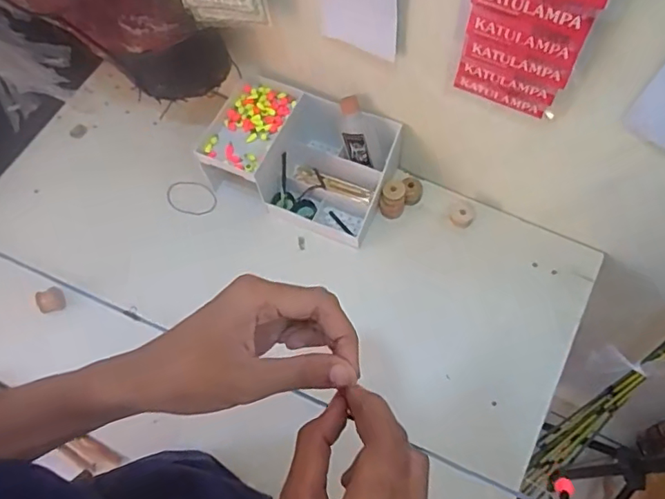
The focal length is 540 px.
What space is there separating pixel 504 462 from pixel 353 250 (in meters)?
0.316

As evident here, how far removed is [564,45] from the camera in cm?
45.0

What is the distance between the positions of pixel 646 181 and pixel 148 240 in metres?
0.626

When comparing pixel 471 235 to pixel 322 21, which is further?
pixel 471 235

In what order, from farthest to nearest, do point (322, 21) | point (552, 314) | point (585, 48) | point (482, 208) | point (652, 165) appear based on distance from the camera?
point (482, 208) > point (552, 314) > point (322, 21) > point (652, 165) > point (585, 48)

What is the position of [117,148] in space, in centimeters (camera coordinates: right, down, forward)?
(-32.2, -15.1, 82.6)

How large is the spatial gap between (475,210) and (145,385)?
544mm

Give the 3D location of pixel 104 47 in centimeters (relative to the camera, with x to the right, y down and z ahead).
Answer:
(-27.4, -24.3, 66.5)

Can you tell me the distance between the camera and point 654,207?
0.588m

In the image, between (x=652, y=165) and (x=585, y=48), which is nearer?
(x=585, y=48)

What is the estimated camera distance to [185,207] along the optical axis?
77.9 centimetres

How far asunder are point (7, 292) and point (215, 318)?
1.934 ft

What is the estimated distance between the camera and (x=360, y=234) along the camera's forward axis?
732 mm

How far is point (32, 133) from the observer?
0.832 metres

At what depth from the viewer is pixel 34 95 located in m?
0.847

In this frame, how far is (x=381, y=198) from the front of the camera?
733mm

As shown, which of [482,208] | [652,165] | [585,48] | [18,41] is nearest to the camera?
[585,48]

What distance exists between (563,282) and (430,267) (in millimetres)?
171

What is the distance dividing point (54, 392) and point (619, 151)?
0.535m

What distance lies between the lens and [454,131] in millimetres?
653

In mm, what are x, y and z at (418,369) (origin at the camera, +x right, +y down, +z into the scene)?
(106, 148, 666)

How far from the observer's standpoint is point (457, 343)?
0.679 meters

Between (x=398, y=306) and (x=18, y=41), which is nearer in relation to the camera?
(x=398, y=306)
